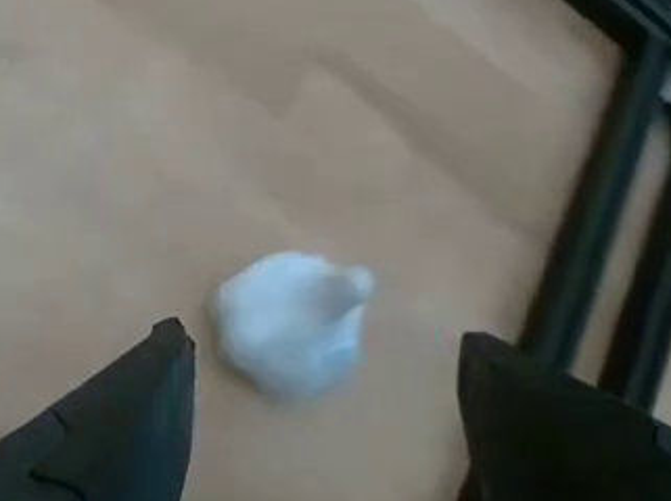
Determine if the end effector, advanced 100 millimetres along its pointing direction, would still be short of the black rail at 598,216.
yes

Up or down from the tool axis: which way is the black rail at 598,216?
The gripper should go down.

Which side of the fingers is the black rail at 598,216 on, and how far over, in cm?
About 15.6 centimetres to the right, I think.

